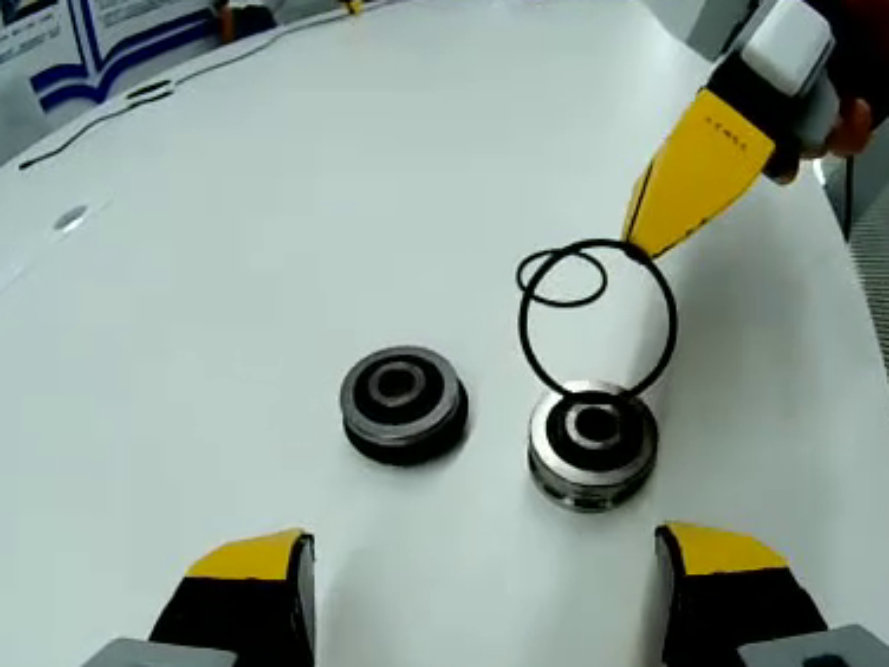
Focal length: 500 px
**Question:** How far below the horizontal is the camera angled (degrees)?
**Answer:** 44

